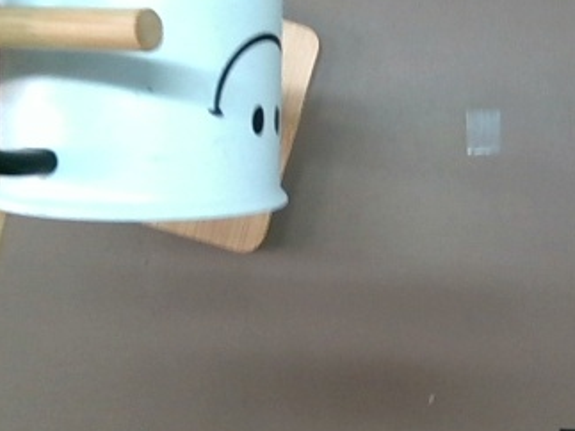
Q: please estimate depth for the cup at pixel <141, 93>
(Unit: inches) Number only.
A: 8.0
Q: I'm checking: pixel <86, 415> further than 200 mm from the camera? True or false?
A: true
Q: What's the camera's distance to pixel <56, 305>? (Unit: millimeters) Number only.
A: 516
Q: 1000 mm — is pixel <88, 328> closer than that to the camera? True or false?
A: true
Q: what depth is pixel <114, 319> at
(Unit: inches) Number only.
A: 20.1
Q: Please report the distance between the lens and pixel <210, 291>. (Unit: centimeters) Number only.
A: 50.1
